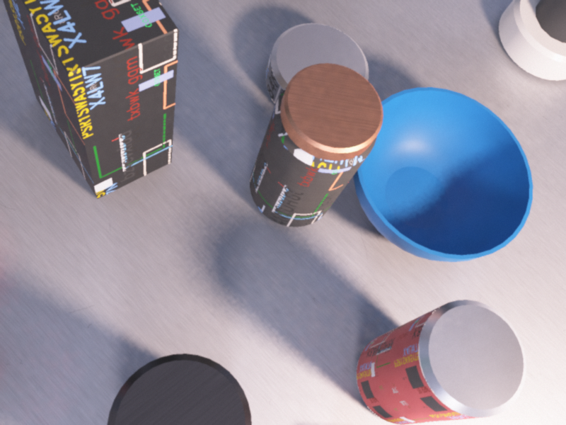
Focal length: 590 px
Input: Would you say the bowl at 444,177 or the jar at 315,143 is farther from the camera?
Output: the bowl
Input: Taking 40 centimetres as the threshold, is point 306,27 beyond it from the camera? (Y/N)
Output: Y
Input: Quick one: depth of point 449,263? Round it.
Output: ~49 centimetres
